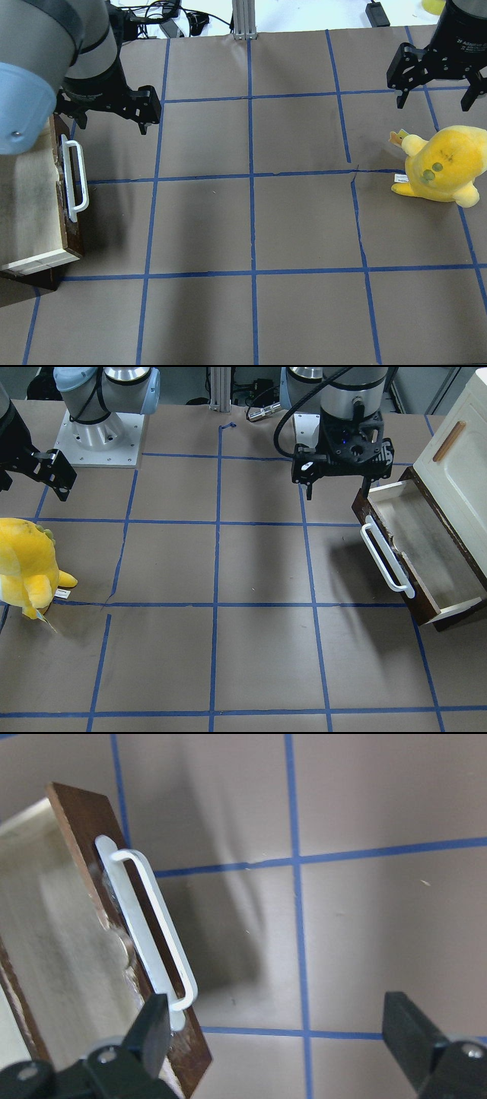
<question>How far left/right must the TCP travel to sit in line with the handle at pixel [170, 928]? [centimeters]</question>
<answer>Left 9.1 cm.</answer>
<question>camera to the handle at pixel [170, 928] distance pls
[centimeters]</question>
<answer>33.7 cm.</answer>
